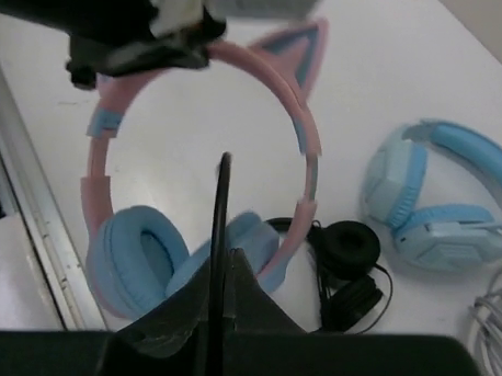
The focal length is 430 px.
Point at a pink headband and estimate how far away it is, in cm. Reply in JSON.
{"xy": [285, 58], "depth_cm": 26.3}
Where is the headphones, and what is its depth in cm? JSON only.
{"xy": [451, 237], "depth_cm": 44.9}
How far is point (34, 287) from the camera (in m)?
0.475
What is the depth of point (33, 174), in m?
0.544
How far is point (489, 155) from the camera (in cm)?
55.7
